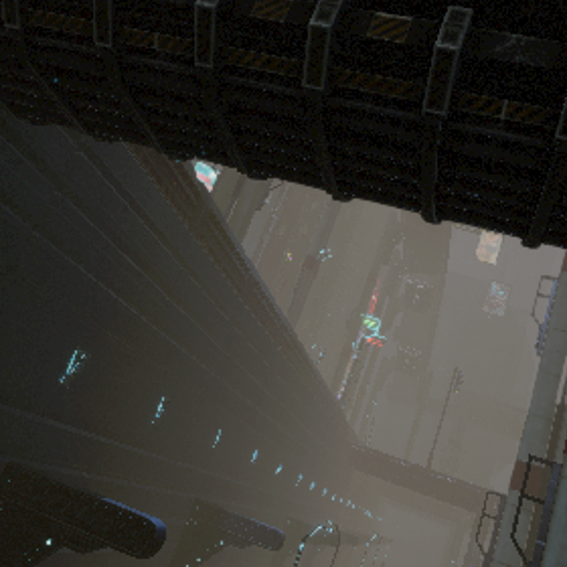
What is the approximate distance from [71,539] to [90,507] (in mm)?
743

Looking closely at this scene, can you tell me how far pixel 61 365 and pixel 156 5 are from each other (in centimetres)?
975

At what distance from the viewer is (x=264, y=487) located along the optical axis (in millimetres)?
34874

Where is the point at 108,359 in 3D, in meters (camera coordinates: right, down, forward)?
(-4.37, 1.88, 16.78)

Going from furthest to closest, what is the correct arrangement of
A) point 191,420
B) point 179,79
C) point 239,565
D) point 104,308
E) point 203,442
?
point 239,565 > point 203,442 > point 191,420 > point 104,308 > point 179,79

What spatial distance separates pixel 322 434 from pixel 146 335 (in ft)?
96.9

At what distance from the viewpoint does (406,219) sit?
239ft

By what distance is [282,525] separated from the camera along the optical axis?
4075cm

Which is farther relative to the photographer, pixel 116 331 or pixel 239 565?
pixel 239 565

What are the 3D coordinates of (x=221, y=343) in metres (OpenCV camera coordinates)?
(-2.11, 2.07, 23.24)

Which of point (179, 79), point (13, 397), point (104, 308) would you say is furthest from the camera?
point (104, 308)

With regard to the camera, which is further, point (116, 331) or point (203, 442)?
point (203, 442)

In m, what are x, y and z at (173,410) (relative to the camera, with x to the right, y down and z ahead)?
(-3.48, 4.04, 21.31)

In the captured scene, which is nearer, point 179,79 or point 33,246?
point 179,79

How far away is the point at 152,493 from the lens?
21.1 meters

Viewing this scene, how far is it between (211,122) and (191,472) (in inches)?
703

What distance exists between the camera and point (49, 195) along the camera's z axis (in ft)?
41.7

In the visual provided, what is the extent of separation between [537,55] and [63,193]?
1006 centimetres

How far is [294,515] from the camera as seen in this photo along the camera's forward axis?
1755 inches

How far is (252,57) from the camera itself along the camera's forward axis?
712 centimetres

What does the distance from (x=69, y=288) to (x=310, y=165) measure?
7.70m

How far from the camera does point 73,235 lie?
45.1 ft

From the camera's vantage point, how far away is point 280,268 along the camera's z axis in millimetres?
57131
